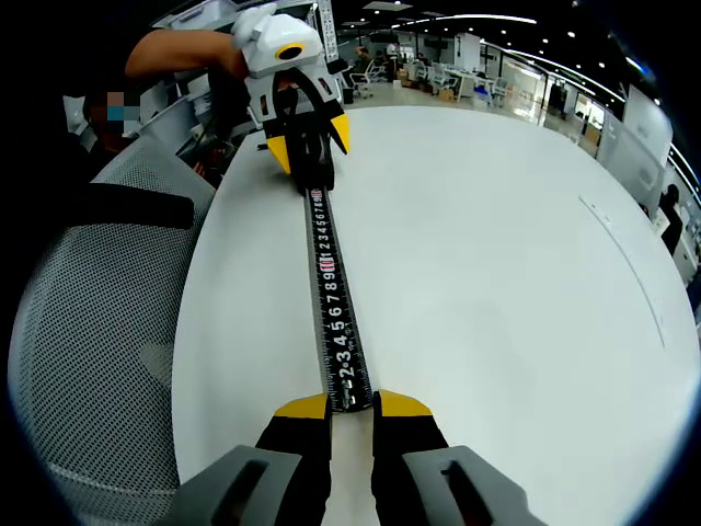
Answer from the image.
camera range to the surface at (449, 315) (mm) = 149
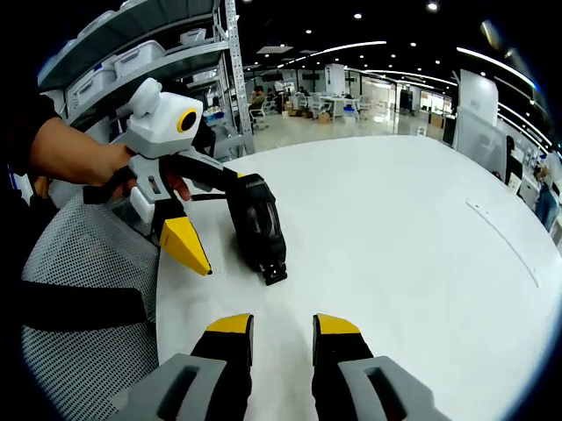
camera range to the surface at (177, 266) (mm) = 210
